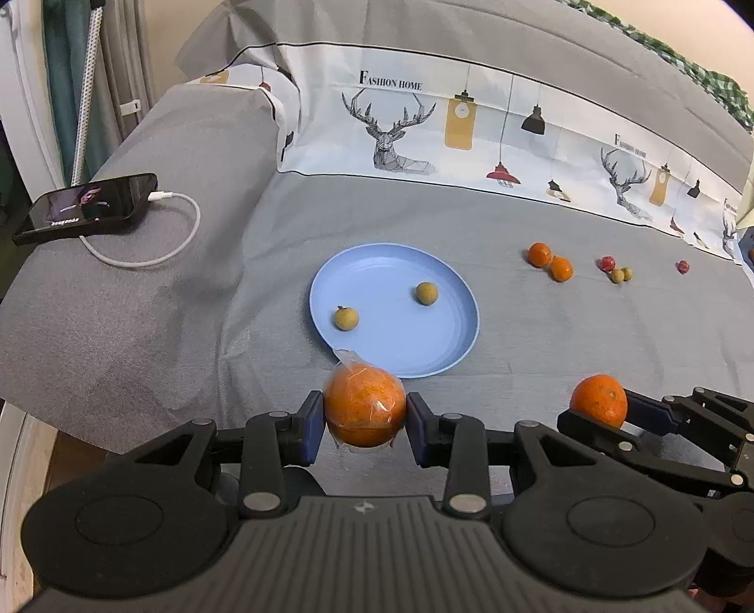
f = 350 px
If someone slid the phone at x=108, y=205 over to the pale fruit at x=347, y=318, would it travel up or down in the frame?
Down.
which way does the plastic-wrapped orange at x=365, y=401 move in the image to get to the phone, up or down?
Up.
I need the blue plate at x=404, y=337 at the phone. Do I move it left or right in the picture?
Left.
Seen from the camera, does the pale fruit at x=347, y=318 have to move closer or farther to get over to the phone?
Closer.
Would a person carrying the pale fruit at x=347, y=318 over to the phone have to move it toward the right or the left side of the photo?
Left.
Is the plastic-wrapped orange at x=365, y=401 narrow enough for the robot's fingers, which open to 0.02 m?
No.
